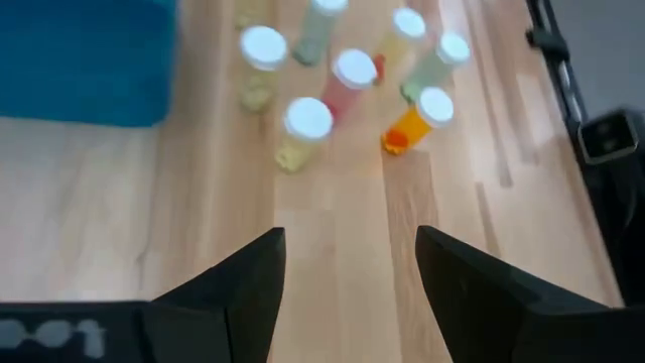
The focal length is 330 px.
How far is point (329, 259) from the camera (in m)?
0.23
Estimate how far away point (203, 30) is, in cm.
25.9
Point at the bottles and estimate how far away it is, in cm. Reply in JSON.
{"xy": [347, 75], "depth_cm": 20.9}
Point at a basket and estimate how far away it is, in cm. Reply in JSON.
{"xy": [82, 61], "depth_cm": 22.0}
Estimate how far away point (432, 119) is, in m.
0.22
